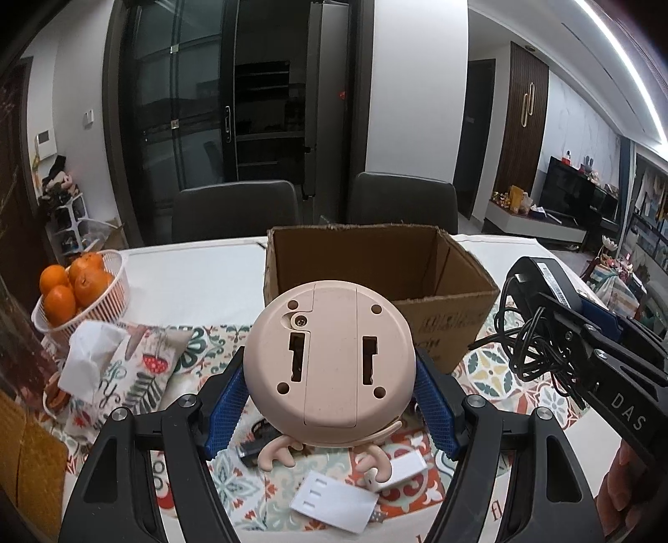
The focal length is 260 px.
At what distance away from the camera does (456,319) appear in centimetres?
22.6

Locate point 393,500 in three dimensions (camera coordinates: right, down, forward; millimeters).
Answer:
(63, 220, 187)

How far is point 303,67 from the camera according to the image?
2.296 m

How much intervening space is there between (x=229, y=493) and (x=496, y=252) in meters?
0.772

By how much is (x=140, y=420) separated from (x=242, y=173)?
11.132 feet

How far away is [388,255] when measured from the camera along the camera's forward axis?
1.134ft

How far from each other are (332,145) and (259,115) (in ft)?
6.561

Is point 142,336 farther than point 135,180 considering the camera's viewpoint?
No

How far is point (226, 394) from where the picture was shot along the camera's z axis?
0.078 m

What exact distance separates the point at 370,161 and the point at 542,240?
2.464m

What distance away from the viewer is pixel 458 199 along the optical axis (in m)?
2.989

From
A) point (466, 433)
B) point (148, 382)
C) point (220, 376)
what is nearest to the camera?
point (466, 433)

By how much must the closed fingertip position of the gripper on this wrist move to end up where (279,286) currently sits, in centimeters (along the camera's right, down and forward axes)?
(-6.9, -3.2, 21.4)

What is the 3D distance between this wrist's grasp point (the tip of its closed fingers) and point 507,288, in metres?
0.116

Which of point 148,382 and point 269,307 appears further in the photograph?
point 148,382

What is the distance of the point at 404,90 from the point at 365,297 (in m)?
1.452

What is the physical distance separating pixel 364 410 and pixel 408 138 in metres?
1.486

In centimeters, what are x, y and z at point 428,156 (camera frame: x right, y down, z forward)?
(57.3, -74.6, 129.7)

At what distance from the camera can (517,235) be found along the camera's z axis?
7.053ft

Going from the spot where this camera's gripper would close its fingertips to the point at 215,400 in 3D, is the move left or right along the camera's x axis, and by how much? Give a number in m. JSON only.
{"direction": "left", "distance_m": 0.038}

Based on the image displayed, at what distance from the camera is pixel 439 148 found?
1.264m

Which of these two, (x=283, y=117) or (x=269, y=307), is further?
(x=283, y=117)

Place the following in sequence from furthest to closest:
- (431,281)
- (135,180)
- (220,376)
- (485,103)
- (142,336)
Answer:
(485,103), (135,180), (431,281), (142,336), (220,376)

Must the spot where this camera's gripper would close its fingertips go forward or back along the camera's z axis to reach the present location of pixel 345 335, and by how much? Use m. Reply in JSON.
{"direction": "back", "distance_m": 0.039}

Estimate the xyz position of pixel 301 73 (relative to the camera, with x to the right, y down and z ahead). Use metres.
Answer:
(-0.367, -2.578, 2.344)

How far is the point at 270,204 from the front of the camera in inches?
25.12

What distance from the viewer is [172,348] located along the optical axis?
0.293 metres
